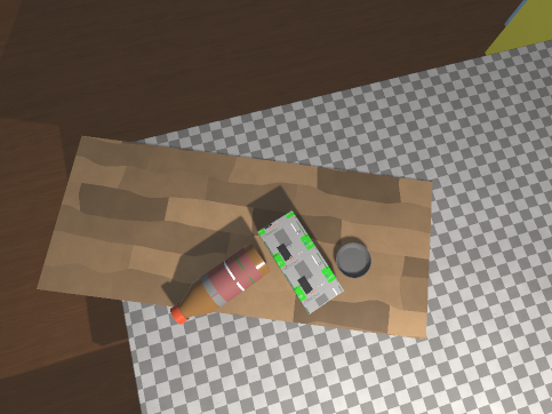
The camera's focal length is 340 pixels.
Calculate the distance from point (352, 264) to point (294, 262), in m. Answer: 0.11
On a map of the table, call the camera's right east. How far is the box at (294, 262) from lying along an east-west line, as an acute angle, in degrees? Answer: 58
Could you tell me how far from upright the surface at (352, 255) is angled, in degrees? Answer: 90
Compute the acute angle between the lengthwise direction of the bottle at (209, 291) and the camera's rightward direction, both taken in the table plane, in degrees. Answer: 35
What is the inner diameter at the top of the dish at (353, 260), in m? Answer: 0.06
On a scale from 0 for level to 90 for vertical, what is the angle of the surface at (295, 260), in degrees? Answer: 0
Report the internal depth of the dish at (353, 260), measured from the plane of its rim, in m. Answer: 0.01
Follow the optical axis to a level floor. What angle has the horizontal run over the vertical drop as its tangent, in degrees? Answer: 14
